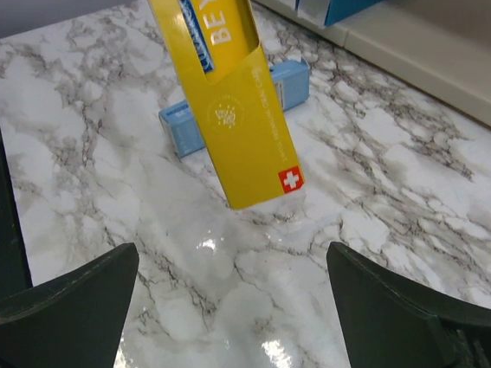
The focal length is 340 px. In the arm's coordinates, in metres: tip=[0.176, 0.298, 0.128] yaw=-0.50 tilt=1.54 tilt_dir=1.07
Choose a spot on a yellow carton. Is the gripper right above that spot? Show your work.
Yellow carton: at (237, 109)
Spot straight below the gripper: (239, 335)
Offset right in the picture ≈ 0.005 m
Offset up in the picture ≈ 0.045 m
Picture right, in the arm's axes = (cos(yaw), sin(yaw)) = (cos(-0.50), sin(-0.50)) = (0.878, -0.479)
Picture up, in the arm's axes = (-sin(yaw), cos(yaw)) = (0.479, 0.878)
Move = offset right · picture right + offset up · picture up = 0.005 · (0.878, -0.479) + 0.045 · (0.479, 0.878) = (0.026, 0.037) m
Target = tip + move = (0.176, 0.298) + (0.026, 0.037) = (0.202, 0.335) m
Distance to move = √(0.026² + 0.037²) = 0.045 m
Lined up (within 0.02 m)? 0.045 ≥ 0.02, so no
